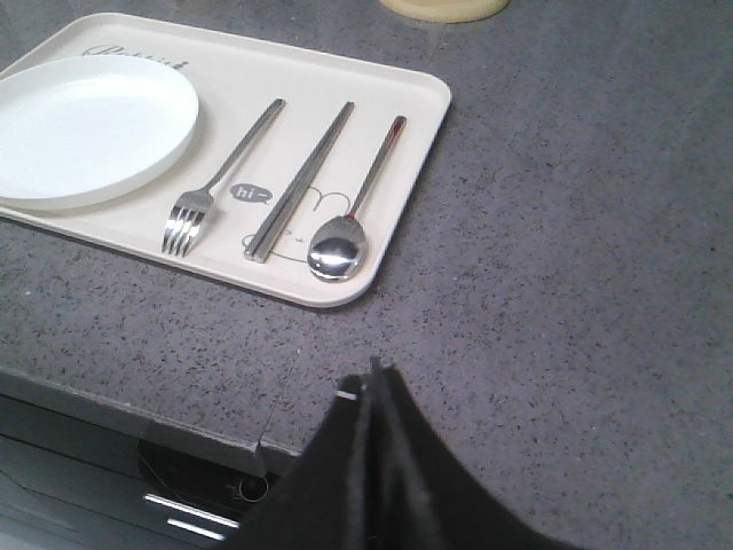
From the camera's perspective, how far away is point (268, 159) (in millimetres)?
440

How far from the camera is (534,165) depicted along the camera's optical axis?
441 mm

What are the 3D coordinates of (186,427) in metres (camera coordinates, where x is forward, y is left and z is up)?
(0.300, 0.093, -0.088)

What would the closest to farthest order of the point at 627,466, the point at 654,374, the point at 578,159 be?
the point at 627,466 → the point at 654,374 → the point at 578,159

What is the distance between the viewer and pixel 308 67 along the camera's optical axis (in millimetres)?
528

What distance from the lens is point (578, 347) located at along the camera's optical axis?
333mm

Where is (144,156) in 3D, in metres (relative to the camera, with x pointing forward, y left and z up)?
(0.432, 0.166, 0.080)

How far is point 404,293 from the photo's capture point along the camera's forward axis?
0.36m

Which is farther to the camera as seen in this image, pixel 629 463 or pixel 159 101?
pixel 159 101

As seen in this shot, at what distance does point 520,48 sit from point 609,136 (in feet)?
0.49

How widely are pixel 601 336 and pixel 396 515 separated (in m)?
0.30

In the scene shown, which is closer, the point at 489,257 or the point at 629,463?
the point at 629,463

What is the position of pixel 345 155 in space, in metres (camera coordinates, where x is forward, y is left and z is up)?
(0.447, 0.014, 0.084)

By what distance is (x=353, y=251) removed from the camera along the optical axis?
36.9 cm

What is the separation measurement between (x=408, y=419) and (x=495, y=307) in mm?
270

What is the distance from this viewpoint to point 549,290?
36.1 cm

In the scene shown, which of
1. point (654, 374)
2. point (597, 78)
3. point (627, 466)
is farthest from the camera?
point (597, 78)

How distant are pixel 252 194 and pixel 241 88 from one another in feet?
0.45

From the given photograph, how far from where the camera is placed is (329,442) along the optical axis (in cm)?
8.6

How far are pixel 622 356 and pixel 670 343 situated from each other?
3.3cm

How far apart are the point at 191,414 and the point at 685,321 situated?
294 millimetres

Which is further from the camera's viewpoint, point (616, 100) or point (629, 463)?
point (616, 100)

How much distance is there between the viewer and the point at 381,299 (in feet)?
1.17
